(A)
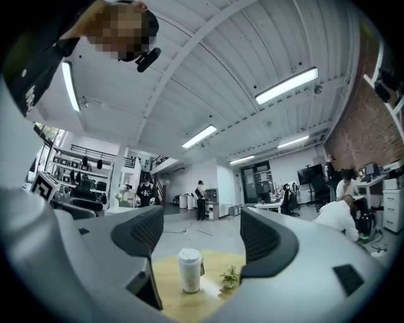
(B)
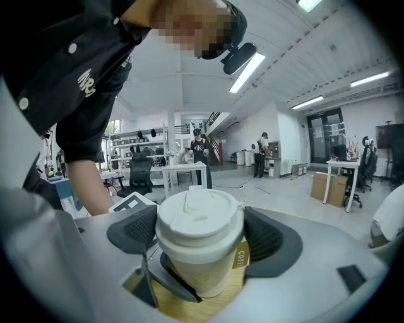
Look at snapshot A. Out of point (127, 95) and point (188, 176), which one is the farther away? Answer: point (188, 176)
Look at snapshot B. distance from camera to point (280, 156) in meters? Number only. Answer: 2.74
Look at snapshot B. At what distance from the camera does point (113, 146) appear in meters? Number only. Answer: 2.57
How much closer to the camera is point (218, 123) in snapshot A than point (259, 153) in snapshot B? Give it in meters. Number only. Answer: 0.64
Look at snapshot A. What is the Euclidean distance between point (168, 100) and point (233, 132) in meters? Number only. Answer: 1.87
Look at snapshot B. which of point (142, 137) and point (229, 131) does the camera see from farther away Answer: point (229, 131)
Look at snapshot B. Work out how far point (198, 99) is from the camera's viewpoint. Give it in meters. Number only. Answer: 3.02
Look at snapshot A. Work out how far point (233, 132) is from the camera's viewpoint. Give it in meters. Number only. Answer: 2.62
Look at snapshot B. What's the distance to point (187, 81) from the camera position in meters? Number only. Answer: 2.09
